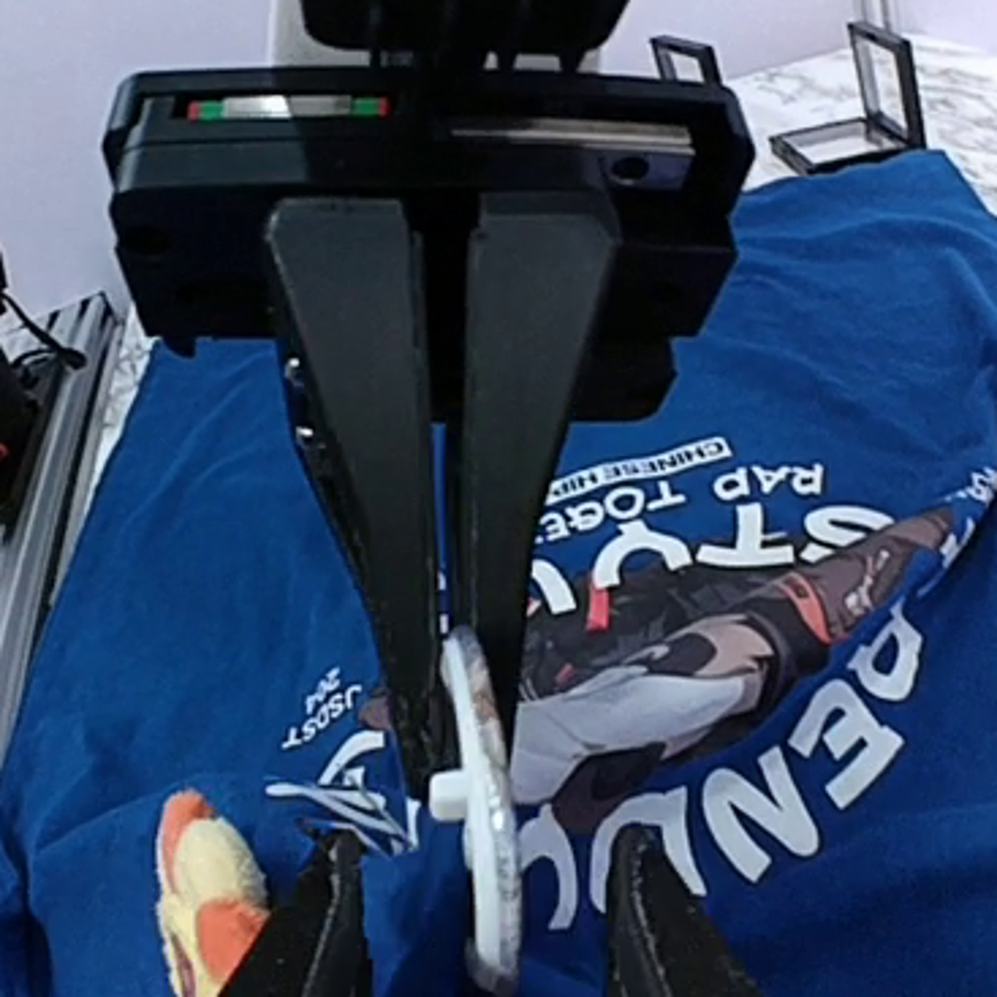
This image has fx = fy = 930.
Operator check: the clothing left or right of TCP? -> right
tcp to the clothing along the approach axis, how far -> 65 millimeters
